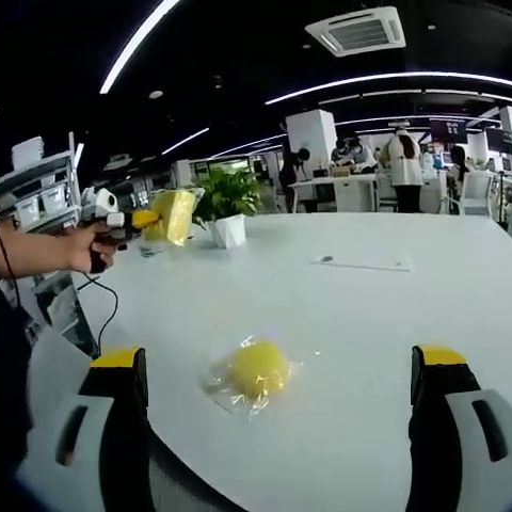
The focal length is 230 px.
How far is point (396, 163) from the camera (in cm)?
211.9
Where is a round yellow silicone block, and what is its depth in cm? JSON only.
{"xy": [259, 368], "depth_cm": 28.1}
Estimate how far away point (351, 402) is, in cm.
23.1
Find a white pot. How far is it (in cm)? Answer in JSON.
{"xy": [228, 232], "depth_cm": 89.5}
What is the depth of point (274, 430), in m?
0.211
